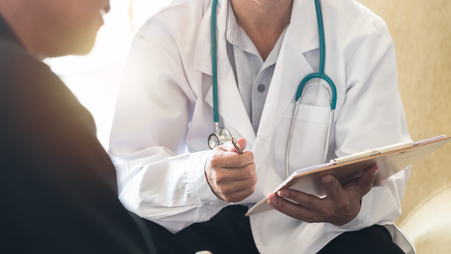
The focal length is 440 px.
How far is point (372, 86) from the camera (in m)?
0.794
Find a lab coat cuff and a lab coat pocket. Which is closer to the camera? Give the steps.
Lab coat cuff: pixel (203, 186), depth ≈ 68.9 cm
Lab coat pocket: pixel (301, 137), depth ≈ 82.1 cm
Depths: 68.9 < 82.1
Answer: lab coat cuff
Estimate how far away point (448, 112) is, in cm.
100.1
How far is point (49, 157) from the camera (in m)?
0.432
